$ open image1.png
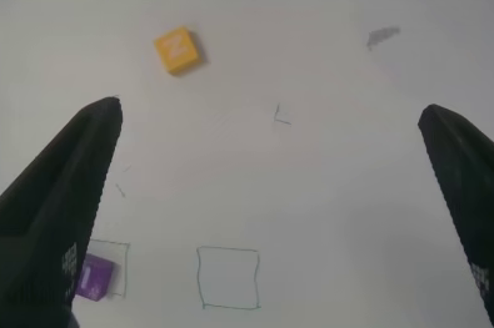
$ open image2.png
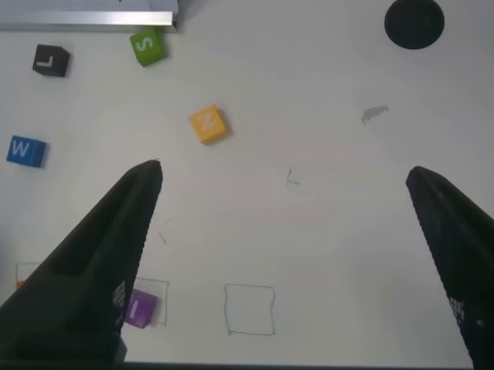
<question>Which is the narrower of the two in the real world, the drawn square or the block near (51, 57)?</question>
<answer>the block</answer>
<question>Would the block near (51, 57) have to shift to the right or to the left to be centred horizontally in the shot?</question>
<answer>right</answer>
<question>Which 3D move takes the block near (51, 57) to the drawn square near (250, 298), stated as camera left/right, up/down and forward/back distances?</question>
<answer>21.8 cm right; 25.2 cm down; 2.8 cm back</answer>
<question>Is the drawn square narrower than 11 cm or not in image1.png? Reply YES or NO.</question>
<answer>YES</answer>
